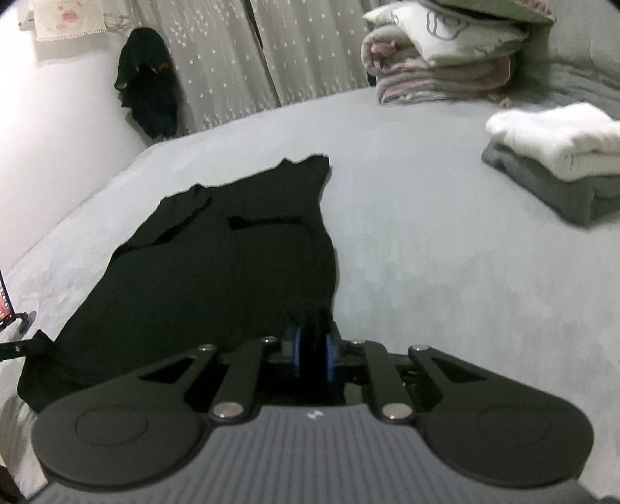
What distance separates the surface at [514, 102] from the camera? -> 54.3 cm
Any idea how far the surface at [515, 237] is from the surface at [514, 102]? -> 62.7 cm
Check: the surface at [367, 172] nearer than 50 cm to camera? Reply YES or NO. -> YES
